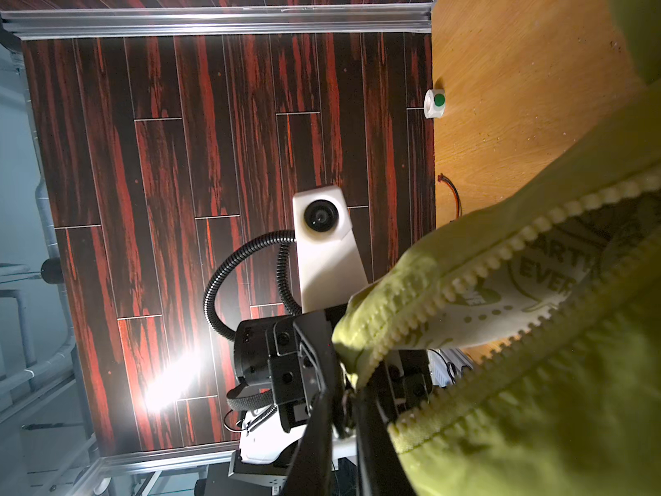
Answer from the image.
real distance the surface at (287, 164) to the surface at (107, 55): 18.5 inches.
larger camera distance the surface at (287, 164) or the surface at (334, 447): The surface at (287, 164).
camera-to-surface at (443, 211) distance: 24.9 inches.
